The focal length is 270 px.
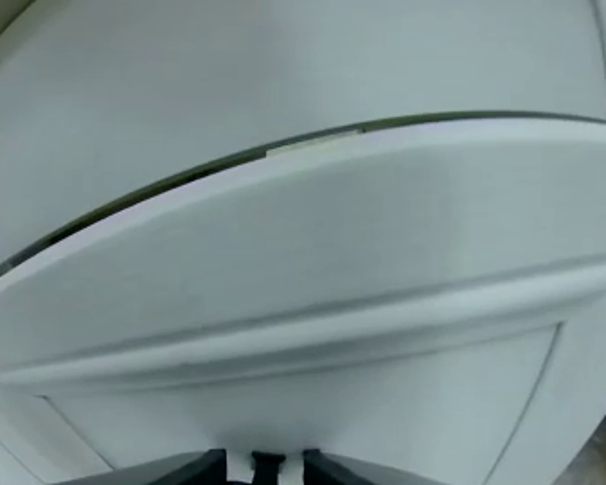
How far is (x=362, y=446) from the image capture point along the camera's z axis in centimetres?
8.7

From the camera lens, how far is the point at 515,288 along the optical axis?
0.060m

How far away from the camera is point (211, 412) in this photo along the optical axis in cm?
8.2

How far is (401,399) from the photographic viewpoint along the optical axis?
0.260ft

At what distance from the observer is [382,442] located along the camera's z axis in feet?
0.284

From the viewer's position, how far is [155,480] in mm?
49

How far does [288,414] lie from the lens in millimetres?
82
